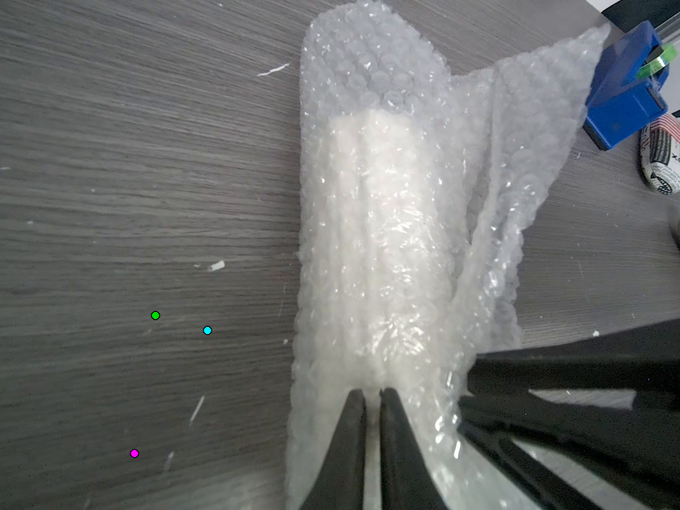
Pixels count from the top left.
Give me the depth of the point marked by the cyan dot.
about 0.132 m
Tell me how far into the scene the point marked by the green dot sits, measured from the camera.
about 0.126 m
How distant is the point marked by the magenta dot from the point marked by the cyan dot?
about 0.046 m
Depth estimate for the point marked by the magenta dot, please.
about 0.115 m
